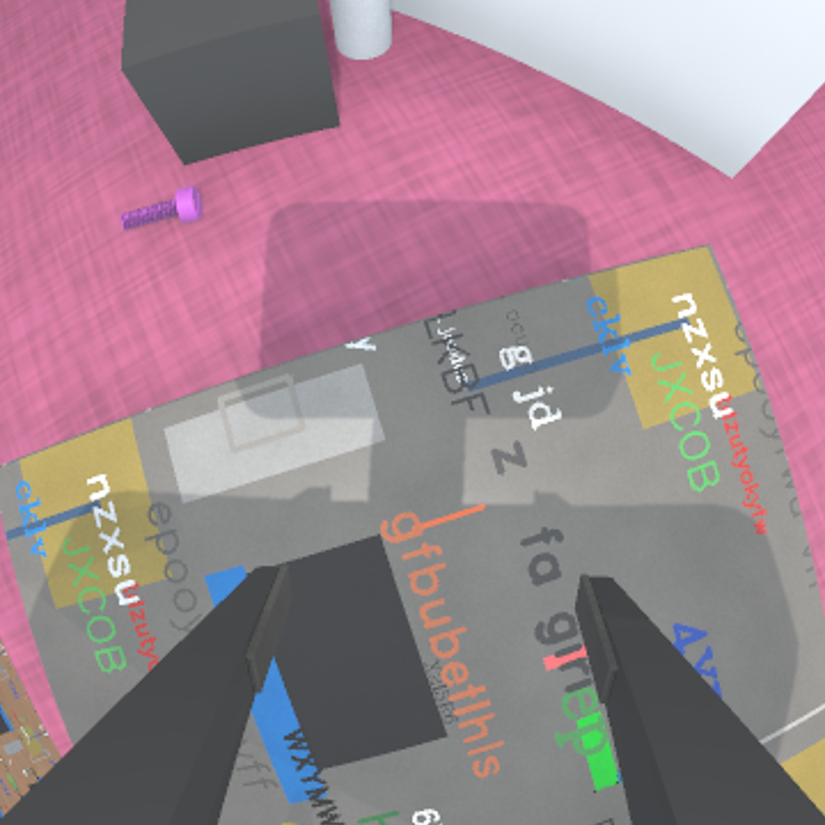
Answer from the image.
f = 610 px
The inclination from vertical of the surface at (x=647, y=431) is 90°.
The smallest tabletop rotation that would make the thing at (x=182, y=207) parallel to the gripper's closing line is 12°.
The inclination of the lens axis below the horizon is 82°.
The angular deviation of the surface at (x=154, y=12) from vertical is 90°.
